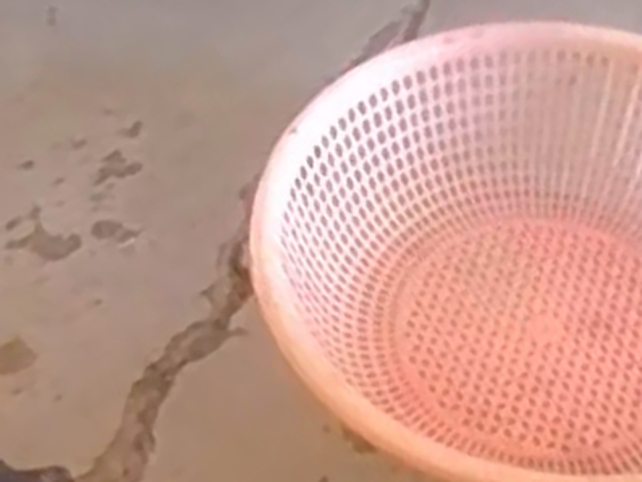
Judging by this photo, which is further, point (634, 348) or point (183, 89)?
point (183, 89)

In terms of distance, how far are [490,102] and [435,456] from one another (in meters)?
0.35

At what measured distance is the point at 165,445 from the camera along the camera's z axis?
85.6cm

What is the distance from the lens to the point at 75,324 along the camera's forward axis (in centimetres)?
93.5

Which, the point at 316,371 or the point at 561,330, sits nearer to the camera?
the point at 316,371

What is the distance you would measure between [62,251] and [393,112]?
285 millimetres

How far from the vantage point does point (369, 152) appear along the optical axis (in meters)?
0.94

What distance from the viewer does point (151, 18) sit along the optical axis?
1.17 metres

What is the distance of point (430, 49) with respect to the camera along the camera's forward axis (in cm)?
93.4

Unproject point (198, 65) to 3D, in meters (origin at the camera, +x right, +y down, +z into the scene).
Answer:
(-0.113, -0.161, 1.132)

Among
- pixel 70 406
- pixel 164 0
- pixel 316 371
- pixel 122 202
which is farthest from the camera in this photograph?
pixel 164 0

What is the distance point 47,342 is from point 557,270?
1.271 ft

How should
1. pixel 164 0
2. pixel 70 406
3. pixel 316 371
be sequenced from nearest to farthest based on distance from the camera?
pixel 316 371 < pixel 70 406 < pixel 164 0

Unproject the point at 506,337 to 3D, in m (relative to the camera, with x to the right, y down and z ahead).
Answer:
(0.137, 0.071, 0.899)

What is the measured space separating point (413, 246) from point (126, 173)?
0.26 meters

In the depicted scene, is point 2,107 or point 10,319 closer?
point 10,319

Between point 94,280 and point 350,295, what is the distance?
20.4 centimetres

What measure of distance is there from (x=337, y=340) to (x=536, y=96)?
0.26 metres

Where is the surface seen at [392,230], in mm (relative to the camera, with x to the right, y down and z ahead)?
(56, -8, 969)

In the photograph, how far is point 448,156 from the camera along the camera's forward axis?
97.7 centimetres

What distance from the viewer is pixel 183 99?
3.614 ft

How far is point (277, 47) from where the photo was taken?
113.1 cm

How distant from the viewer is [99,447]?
0.86m
